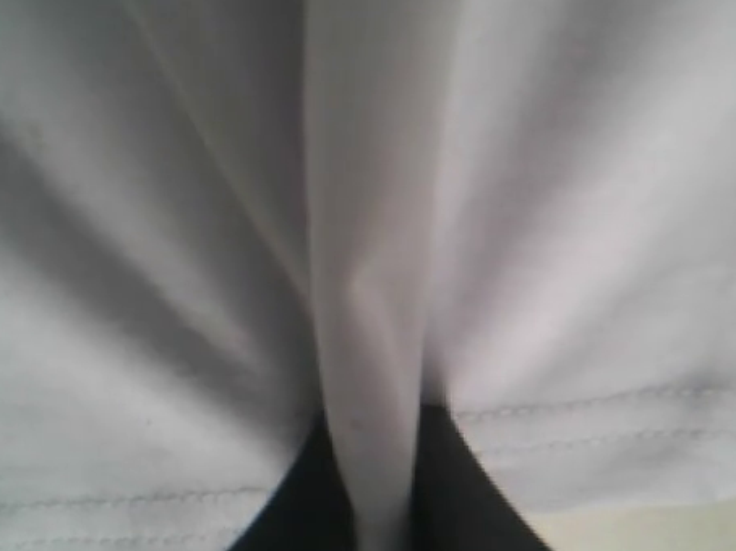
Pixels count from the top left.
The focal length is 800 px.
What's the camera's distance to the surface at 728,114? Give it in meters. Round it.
approx. 0.10 meters

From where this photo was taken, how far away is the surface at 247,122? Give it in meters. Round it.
approx. 0.10 meters

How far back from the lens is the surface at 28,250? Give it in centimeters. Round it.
approx. 11 centimeters

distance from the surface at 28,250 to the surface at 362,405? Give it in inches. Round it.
approx. 2 inches

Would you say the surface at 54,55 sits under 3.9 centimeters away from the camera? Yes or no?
no

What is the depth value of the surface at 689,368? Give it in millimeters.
approx. 122 millimeters

